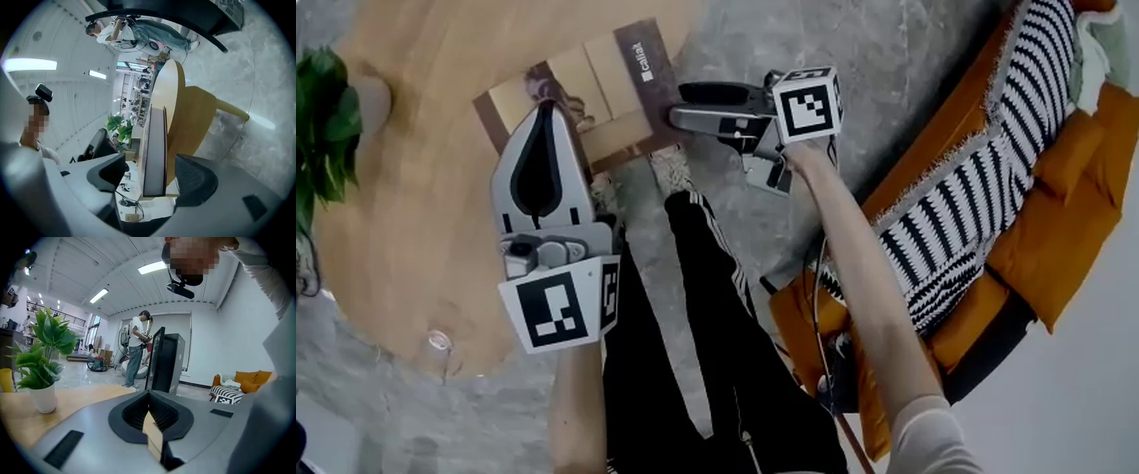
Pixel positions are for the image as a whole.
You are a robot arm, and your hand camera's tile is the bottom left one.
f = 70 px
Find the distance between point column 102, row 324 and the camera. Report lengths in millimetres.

4034

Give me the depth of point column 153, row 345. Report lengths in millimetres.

1069

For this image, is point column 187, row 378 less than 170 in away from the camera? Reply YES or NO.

YES

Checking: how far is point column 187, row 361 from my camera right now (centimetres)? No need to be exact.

212

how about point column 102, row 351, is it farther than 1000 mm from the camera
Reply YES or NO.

YES

